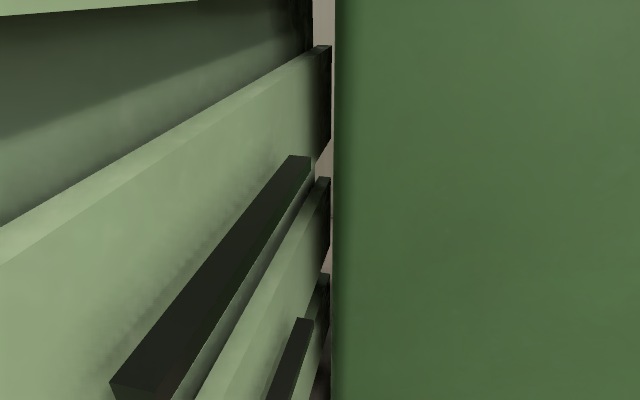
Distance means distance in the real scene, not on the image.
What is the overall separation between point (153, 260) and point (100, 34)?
16.8 cm

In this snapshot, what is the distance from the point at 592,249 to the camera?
592 millimetres

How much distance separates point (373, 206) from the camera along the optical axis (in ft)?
2.115

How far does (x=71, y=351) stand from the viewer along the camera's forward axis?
0.222 m

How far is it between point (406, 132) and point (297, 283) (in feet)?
1.131

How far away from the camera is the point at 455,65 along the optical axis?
51.4 cm

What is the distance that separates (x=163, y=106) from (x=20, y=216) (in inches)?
6.90

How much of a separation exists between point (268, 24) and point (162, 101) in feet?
0.964

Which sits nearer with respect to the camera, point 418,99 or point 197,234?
point 197,234

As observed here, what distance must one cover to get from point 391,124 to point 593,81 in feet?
0.836

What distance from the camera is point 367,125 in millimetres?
581

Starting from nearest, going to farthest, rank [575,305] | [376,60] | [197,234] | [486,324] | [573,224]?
[197,234] < [376,60] < [573,224] < [575,305] < [486,324]

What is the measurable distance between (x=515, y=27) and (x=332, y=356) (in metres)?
0.727

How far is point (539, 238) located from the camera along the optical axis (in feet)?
1.979

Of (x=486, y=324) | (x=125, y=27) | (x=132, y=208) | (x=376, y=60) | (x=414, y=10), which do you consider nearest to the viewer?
(x=132, y=208)

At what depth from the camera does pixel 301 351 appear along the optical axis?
23.85 inches

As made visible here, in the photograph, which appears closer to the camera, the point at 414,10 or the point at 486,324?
the point at 414,10

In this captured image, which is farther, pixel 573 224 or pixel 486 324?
pixel 486 324

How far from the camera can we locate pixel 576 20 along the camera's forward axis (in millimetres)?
461

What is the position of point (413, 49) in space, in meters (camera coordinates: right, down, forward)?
(0.124, -0.200, 0.517)

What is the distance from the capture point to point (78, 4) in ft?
0.661

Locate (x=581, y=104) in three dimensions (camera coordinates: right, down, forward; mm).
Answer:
(338, -123, 501)

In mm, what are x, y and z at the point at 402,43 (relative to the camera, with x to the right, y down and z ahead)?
(110, -208, 516)
